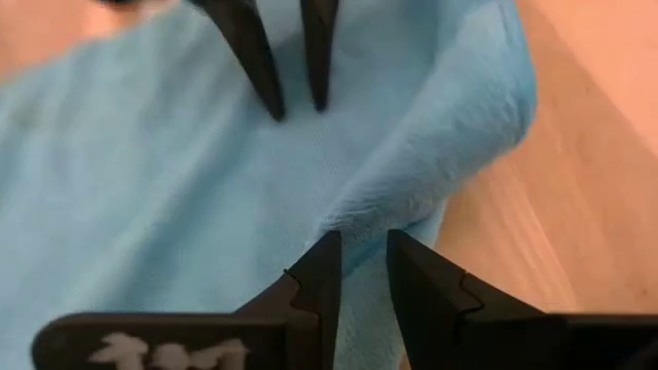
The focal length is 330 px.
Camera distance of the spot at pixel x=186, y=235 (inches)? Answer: The camera is 5.8in from the spot at pixel x=186, y=235.
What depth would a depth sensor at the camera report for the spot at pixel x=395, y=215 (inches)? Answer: Its depth is about 4.8in.
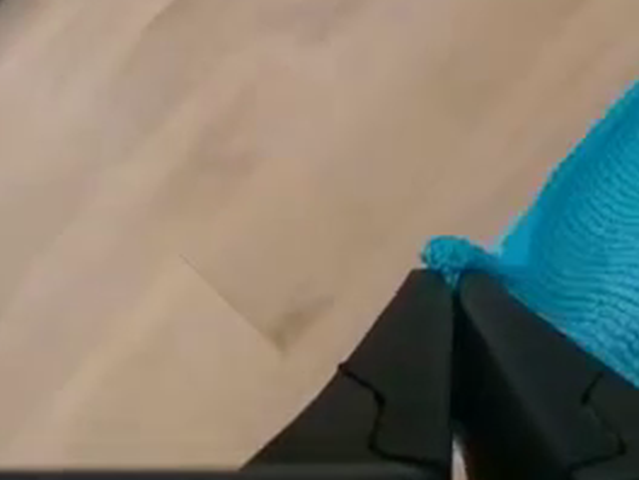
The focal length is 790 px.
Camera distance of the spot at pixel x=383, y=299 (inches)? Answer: The camera is 6.3in from the spot at pixel x=383, y=299.
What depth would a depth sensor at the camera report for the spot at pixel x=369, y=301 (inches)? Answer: Its depth is about 6.4in.
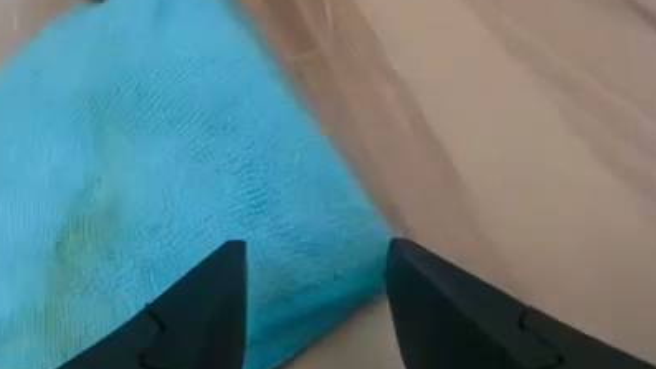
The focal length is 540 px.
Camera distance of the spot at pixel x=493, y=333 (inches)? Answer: The camera is 2.8in from the spot at pixel x=493, y=333.
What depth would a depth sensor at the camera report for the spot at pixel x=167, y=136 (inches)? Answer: Its depth is about 6.0in.
